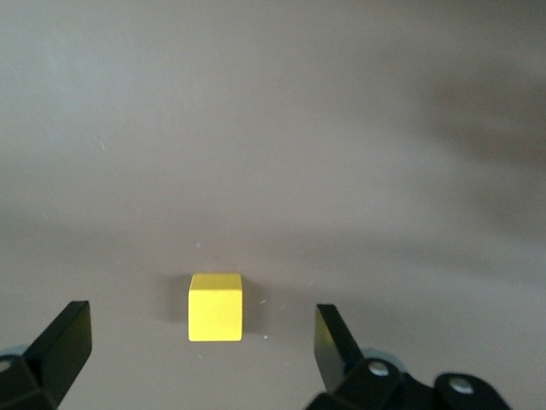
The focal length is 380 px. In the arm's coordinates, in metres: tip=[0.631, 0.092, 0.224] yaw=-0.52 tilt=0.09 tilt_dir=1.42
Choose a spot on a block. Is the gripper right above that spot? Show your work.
Block: at (215, 295)
Spot straight below the gripper: (226, 224)
Gap right in the image ≈ -0.009 m
Gap up in the image ≈ -0.057 m
Image right, in the arm's axes = (cos(yaw), sin(yaw)) = (cos(-0.52), sin(-0.52)) = (0.868, -0.497)
Image up, in the arm's axes = (-sin(yaw), cos(yaw)) = (0.497, 0.868)
Move = gap right × image right + gap up × image up = -0.009 × (0.868, -0.497) + (-0.057) × (0.497, 0.868) = (-0.036, -0.045) m
Goal = tip + move = (0.631, 0.092) + (-0.036, -0.045) = (0.595, 0.047) m
Distance to move = √((-0.036)² + (-0.045)²) = 0.058 m
Lined up (within 0.02 m)? 0.058 ≥ 0.02, so no
